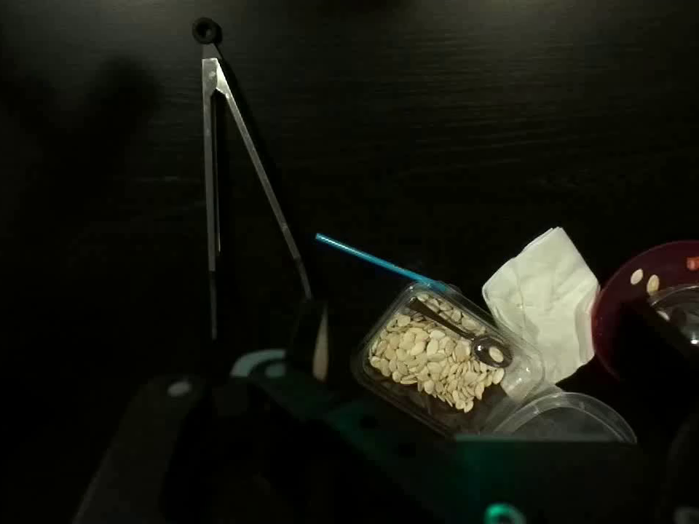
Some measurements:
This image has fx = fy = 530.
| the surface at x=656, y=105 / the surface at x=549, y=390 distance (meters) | 0.325 |
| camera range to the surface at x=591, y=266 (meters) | 0.585 |
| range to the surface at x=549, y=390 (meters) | 0.608 |
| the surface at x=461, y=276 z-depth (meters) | 0.597 |
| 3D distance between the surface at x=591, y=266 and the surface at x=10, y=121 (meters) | 0.639 |
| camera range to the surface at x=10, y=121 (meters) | 0.569 |
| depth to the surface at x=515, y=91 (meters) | 0.531 |
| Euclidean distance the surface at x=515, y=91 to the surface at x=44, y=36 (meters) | 0.470 |
